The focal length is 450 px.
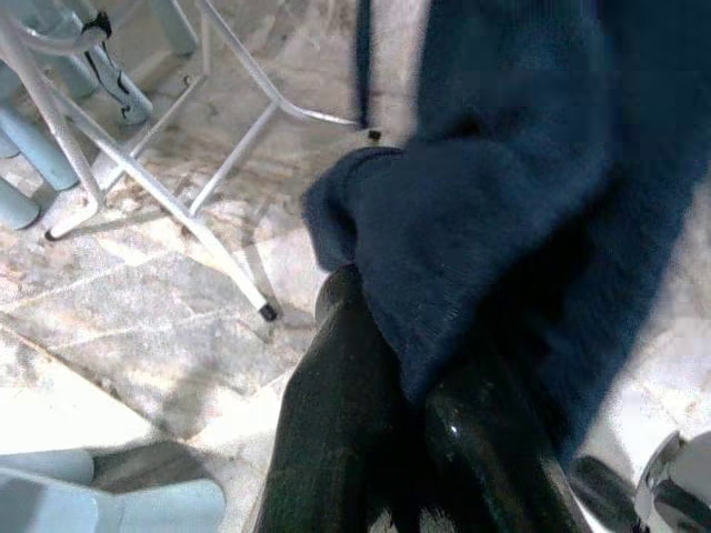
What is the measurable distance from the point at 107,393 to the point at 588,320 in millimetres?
943

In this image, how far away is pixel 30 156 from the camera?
1035 millimetres

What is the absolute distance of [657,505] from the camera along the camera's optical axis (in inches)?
15.60

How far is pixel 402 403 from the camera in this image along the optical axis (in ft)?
0.185

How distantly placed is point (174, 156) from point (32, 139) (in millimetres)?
302

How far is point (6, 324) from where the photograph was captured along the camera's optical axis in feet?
3.052

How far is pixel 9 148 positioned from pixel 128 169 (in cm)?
64.1

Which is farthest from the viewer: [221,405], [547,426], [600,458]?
[221,405]

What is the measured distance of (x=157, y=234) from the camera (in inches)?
39.12

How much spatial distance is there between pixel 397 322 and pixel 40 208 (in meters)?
1.283

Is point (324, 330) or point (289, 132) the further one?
point (289, 132)

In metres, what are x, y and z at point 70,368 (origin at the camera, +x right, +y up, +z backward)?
(-0.559, -0.194, -0.867)

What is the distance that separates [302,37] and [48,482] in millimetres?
1212

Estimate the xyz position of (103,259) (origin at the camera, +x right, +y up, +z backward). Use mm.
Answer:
(-559, 18, -979)

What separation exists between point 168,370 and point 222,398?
0.125 meters

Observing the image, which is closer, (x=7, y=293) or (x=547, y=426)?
(x=547, y=426)

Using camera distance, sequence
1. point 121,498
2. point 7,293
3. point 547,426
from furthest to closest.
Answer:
point 7,293
point 121,498
point 547,426

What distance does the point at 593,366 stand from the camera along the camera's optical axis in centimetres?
6.6

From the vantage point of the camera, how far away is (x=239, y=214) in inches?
38.96

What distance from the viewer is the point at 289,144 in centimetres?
107.6

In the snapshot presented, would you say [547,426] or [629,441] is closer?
[547,426]

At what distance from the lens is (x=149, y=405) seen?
31.70 inches

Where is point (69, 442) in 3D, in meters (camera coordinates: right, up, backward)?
(-0.518, -0.312, -0.799)
